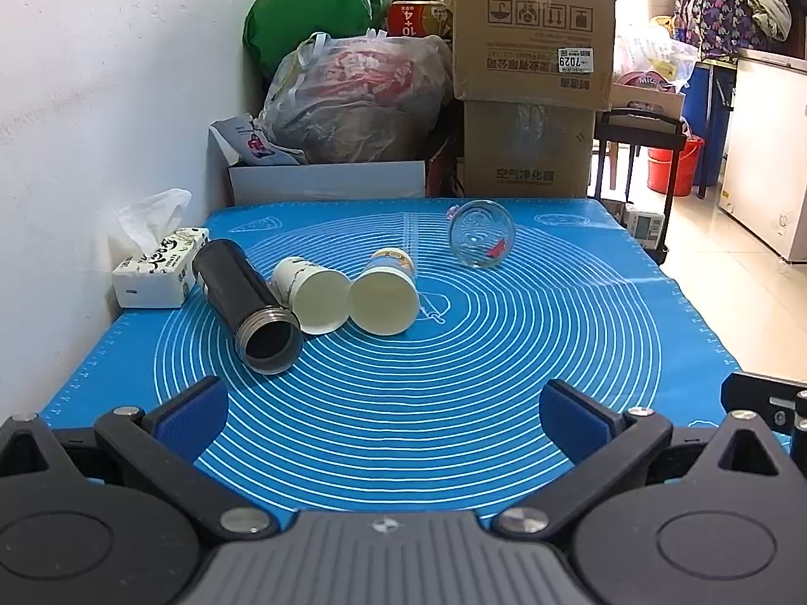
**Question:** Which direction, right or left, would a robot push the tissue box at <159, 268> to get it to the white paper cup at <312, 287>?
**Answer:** Right

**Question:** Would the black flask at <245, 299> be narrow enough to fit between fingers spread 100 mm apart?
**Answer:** Yes

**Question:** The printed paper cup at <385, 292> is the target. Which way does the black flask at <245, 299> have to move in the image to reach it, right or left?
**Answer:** Right

